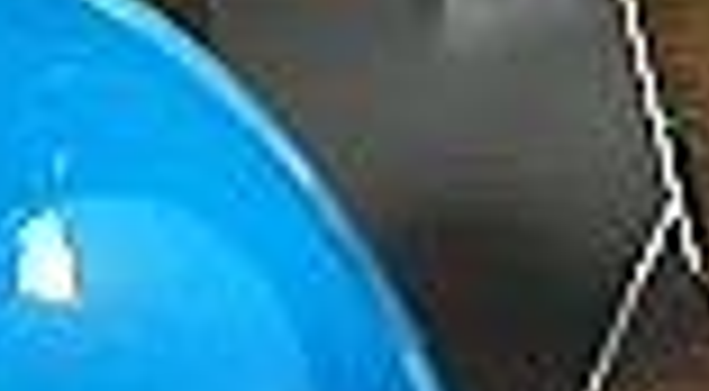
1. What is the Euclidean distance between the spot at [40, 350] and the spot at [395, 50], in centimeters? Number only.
29.9
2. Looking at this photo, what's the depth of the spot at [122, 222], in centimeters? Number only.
18.1
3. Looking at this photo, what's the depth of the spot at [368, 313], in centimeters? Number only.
12.3
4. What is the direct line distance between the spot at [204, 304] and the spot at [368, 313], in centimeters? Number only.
6.2
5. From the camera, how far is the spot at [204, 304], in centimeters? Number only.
17.5
